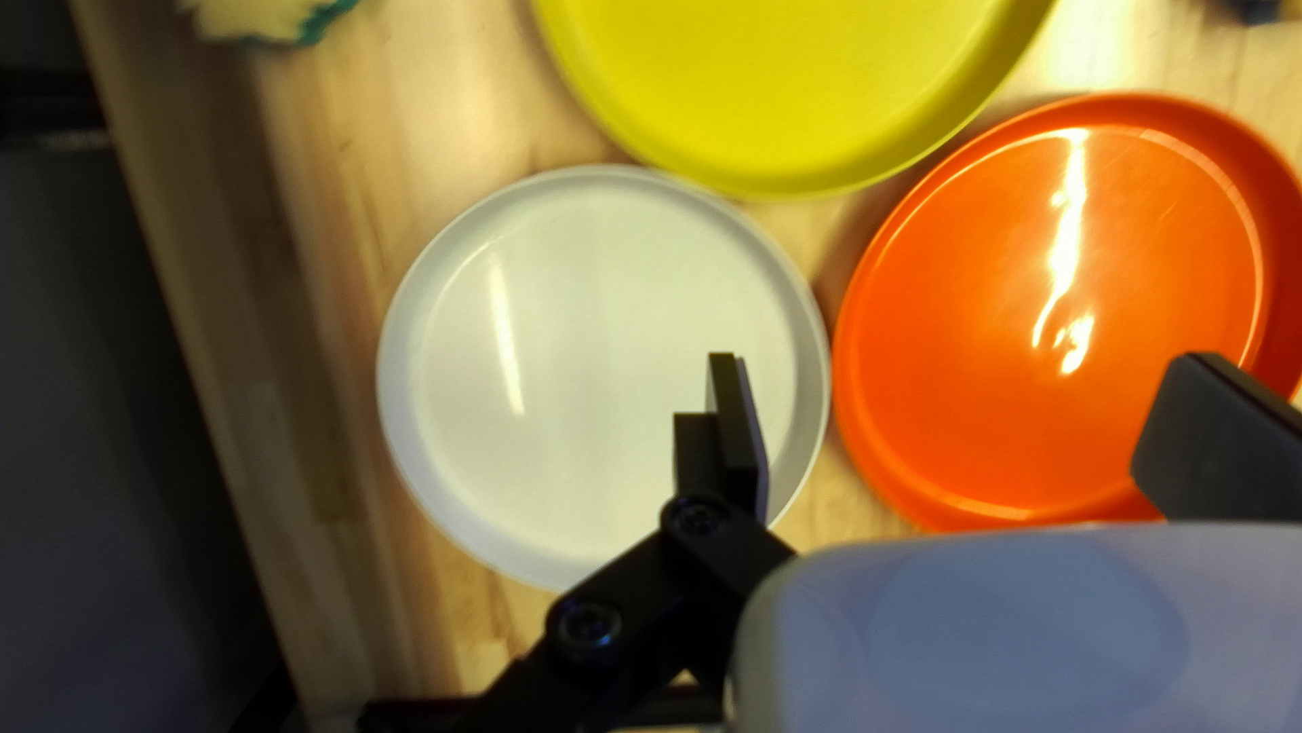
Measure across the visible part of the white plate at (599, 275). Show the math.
Actual span ≈ 24.9 cm
Edge pixels: (386, 435), (812, 297)
Apparent span = √((812 - 386)² + (435 - 297)²) = 448 px
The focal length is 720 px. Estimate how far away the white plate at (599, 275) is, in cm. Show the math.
Distance from the camera = focal length × actual span / apparent span = 720 × 24.9 / 448 = 40.0 cm
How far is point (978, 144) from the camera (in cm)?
35.8
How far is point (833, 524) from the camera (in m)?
0.453
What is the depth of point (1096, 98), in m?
0.345
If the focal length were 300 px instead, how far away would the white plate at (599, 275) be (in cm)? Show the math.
Distance from the camera = focal length × actual span / apparent span = 300 × 24.9 / 448 = 16.7 cm
